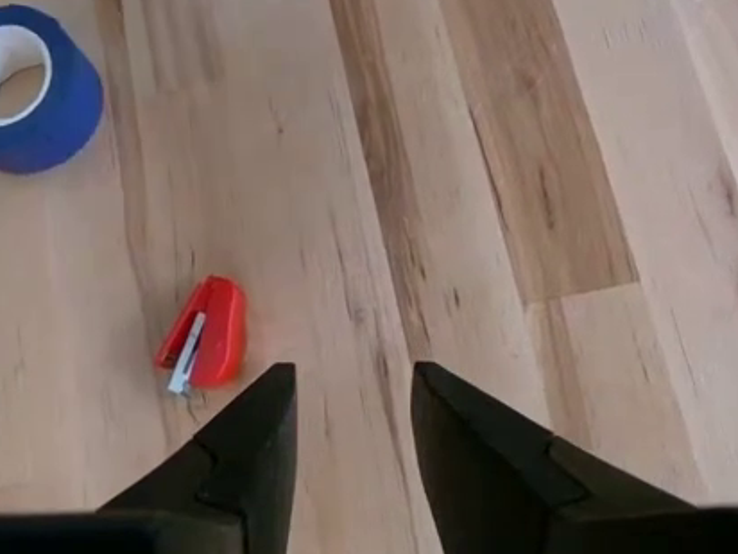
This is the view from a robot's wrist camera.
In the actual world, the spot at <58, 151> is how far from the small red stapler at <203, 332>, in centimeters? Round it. roughly 10 cm
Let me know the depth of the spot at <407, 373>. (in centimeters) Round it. I'd say 21 cm.
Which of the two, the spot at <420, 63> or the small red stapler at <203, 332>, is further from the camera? The spot at <420, 63> is deeper.
